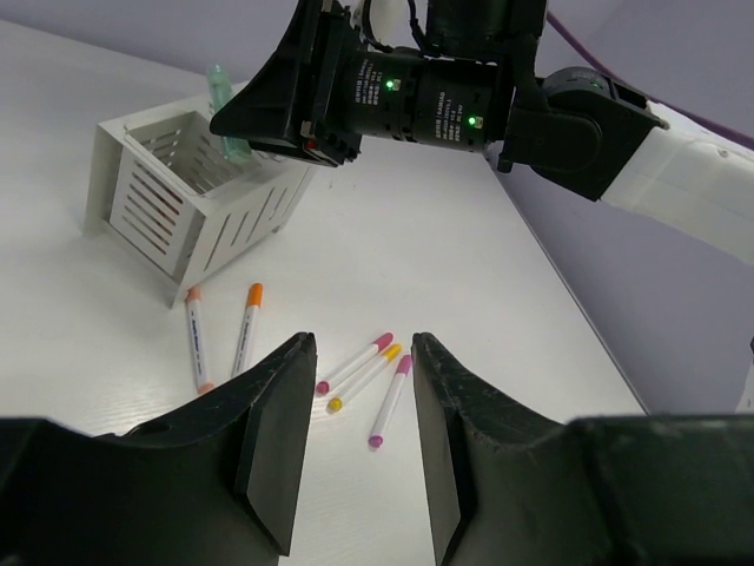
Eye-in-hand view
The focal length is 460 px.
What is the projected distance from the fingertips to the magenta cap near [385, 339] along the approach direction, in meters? About 0.21 meters.
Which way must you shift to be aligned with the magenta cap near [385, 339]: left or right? Right.
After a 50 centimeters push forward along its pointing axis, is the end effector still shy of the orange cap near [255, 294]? No.
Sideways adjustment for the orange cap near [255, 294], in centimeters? Left 12 centimeters.
